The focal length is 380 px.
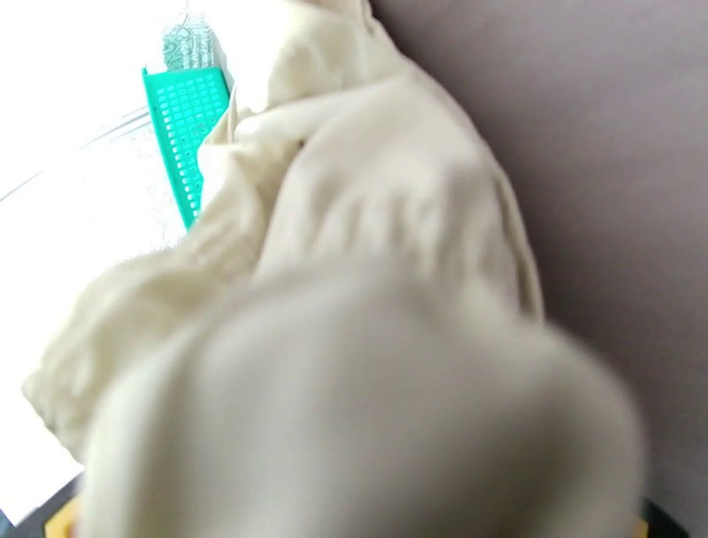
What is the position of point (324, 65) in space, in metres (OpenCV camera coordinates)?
(-0.007, -0.053, 0.084)

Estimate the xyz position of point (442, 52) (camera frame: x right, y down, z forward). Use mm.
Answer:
(19, -48, 69)

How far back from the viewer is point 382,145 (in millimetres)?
72

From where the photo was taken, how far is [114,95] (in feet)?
1.500

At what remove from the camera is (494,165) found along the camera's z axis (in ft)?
0.218

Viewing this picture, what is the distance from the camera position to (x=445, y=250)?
0.062 metres

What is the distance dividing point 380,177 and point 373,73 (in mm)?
31

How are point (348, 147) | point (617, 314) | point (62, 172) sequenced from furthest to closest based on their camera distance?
point (62, 172) > point (348, 147) > point (617, 314)

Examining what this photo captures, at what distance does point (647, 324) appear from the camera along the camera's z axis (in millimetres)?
47

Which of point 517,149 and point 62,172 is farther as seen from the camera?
point 62,172

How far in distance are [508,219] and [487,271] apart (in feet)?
0.040

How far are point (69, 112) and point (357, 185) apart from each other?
630 mm

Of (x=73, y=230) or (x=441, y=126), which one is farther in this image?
(x=73, y=230)

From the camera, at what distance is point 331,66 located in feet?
0.274

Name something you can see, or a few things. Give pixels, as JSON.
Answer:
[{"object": "cream cloth", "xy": [372, 266]}]

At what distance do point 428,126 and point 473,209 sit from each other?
0.066 feet

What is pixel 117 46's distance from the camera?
346 millimetres

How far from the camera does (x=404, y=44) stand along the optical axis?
79 mm
